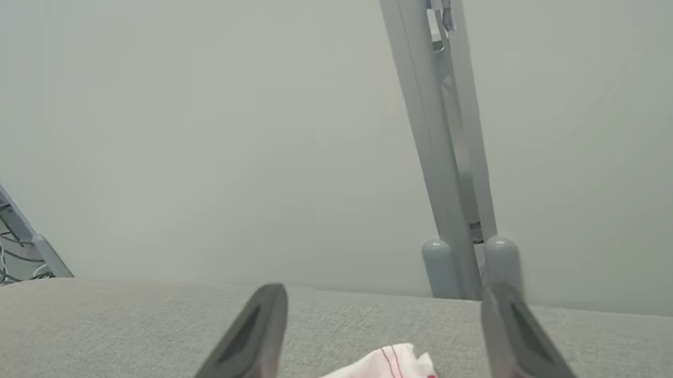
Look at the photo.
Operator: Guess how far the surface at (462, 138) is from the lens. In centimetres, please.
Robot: roughly 50.6cm
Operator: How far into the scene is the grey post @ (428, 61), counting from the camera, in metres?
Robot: roughly 0.484m
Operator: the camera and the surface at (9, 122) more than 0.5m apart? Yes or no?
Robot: yes
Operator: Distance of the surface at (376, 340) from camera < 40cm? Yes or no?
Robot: yes
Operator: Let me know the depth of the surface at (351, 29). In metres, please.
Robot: roughly 0.504m
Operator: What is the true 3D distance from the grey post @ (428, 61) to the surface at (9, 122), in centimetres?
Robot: roughly 80.9cm
